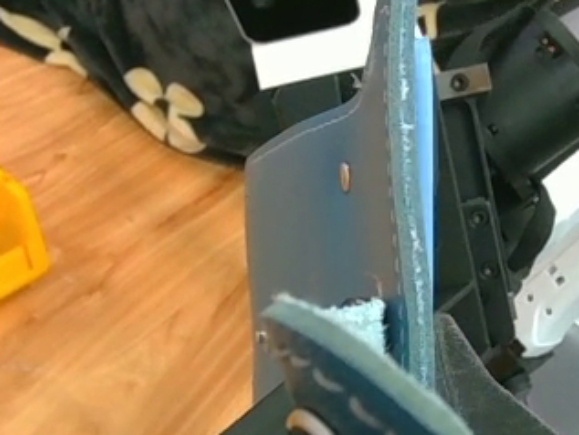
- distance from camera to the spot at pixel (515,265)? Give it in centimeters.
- Depth: 38.2 cm.
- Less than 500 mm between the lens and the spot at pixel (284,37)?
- Yes.
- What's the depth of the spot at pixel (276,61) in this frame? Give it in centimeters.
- About 27.5 cm from the camera.
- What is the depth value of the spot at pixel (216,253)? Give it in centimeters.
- 75.8 cm or so.
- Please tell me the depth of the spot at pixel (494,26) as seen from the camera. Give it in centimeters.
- About 33.3 cm.
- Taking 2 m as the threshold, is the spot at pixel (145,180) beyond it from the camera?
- No.
